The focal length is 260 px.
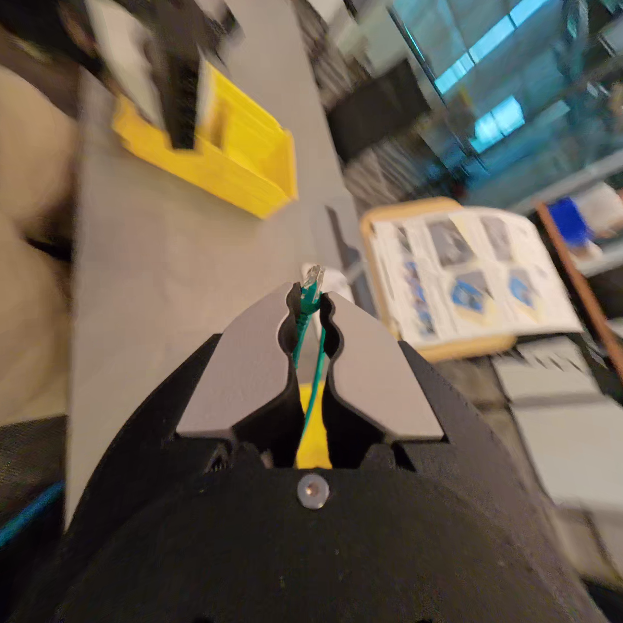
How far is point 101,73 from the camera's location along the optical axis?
221mm

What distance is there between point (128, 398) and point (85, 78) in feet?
1.711

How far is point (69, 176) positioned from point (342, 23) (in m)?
5.510

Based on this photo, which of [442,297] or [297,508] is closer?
[297,508]

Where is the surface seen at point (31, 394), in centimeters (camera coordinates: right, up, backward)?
(-33.3, -9.9, -31.0)

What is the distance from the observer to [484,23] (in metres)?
4.297

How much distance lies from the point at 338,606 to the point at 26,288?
0.443 meters

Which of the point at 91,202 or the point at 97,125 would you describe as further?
the point at 97,125

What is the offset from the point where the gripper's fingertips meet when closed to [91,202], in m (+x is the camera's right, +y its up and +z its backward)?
(-0.309, 0.143, -0.224)

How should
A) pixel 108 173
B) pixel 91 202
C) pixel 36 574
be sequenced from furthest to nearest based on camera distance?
pixel 36 574, pixel 108 173, pixel 91 202

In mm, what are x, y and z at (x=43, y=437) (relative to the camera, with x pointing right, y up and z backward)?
(-743, -349, -726)

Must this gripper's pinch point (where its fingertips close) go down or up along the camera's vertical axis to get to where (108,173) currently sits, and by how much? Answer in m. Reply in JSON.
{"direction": "up", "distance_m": 0.199}

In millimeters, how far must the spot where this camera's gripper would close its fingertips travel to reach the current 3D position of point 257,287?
392

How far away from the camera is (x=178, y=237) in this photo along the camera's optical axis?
0.440 metres

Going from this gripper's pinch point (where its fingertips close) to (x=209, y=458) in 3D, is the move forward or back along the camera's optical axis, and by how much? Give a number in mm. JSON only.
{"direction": "back", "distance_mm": 86}

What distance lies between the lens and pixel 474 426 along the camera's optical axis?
6.5cm

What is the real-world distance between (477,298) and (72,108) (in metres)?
1.643

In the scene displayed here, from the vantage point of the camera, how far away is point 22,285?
0.308m

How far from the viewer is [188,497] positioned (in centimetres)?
4.8

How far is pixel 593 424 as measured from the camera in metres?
3.261

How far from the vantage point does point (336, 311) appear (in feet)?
0.350

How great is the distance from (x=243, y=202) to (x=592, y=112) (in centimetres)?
586.0

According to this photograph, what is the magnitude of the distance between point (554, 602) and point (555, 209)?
1.944m

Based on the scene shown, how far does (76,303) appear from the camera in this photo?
31.6cm

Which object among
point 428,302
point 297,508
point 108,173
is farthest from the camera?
point 428,302

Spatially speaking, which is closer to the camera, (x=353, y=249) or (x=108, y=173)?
(x=108, y=173)

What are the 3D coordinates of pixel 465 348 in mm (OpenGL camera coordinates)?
(285, -69, -483)
